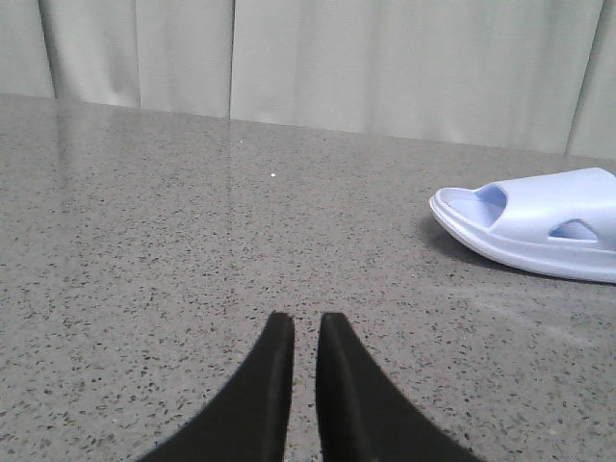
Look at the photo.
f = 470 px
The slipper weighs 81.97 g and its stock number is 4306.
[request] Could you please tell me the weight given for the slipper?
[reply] 81.97 g
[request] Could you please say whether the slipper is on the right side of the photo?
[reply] Yes, the slipper is on the right side.
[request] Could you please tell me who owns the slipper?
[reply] I'm sorry, but I can't tell who owns the slipper from this photo.
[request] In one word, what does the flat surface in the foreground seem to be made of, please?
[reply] Stone
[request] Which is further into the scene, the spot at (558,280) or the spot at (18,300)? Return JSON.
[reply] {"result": "spot at (558,280)"}
